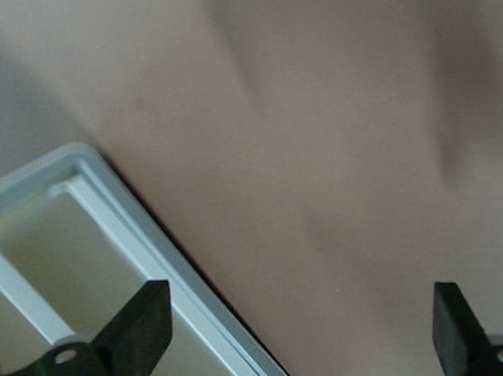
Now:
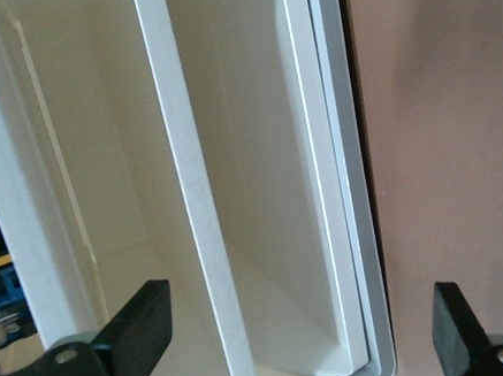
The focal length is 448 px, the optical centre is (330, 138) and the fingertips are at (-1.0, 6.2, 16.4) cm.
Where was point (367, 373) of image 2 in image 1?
out of view
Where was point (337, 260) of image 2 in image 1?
[238, 372]
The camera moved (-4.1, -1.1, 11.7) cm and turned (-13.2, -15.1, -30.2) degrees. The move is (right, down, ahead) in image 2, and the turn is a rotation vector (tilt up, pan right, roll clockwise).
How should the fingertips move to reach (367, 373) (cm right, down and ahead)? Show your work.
Same point in image 1: out of view, so can't triangulate
Depth by eye ≈ 26.6 cm
Right of the camera = (x - centre x) * depth / focal length = (367 - 330) * 26.6 / 448 = 2.2 cm
Down from the camera = (y - centre y) * depth / focal length = (373 - 138) * 26.6 / 448 = 14.0 cm
Offset = (right, down, depth) - fingertips = (2.2, 14.0, 26.6) - (-1.0, 6.2, 16.4) = (3.2, 7.8, 10.2) cm
If I closed now, would that point be between the fingertips? no
